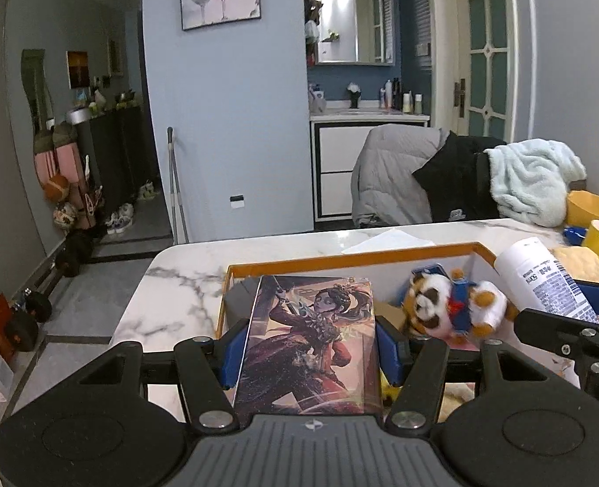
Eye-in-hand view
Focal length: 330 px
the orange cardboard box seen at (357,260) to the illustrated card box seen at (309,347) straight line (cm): 23.3
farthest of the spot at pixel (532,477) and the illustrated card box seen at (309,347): illustrated card box seen at (309,347)
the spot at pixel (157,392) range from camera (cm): 32.2
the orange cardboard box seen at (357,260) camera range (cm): 34.7
